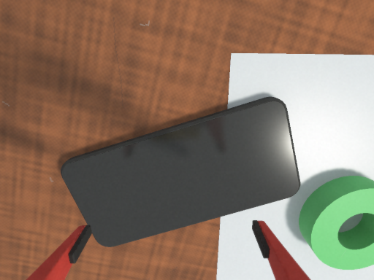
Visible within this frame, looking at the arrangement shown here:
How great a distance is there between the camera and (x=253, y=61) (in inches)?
6.04

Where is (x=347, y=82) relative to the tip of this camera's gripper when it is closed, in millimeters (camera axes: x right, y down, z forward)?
(113, -81, 38)

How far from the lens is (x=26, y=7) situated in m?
0.14

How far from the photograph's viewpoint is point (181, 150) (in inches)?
6.39

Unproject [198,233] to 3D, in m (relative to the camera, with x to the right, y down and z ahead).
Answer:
(0.009, 0.075, 0.194)

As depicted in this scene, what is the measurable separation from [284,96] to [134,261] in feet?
0.57

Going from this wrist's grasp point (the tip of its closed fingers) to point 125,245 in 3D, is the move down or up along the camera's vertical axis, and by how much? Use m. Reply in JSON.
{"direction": "down", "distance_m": 0.042}

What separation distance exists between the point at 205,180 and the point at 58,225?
12.1 centimetres

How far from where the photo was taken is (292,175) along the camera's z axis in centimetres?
17.1

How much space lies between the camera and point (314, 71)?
15.6cm

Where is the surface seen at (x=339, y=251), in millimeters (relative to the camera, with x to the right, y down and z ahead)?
(113, 83, 180)

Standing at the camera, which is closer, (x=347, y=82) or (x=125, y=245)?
(x=347, y=82)

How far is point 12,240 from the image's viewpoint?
0.19 meters

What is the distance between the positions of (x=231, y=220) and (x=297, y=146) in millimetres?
75

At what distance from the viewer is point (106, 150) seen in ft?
0.53

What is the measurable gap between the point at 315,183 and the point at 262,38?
0.370ft

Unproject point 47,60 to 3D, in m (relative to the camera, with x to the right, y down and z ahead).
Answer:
(-0.087, -0.049, 0.150)

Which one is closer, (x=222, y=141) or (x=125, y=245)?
(x=222, y=141)

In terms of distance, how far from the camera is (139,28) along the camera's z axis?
146 millimetres

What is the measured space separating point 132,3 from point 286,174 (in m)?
0.15

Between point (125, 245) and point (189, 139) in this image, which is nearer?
point (189, 139)

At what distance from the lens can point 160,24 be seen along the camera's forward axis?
14.6cm

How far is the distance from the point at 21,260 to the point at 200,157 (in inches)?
6.77

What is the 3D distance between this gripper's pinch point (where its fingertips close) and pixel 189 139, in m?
0.06
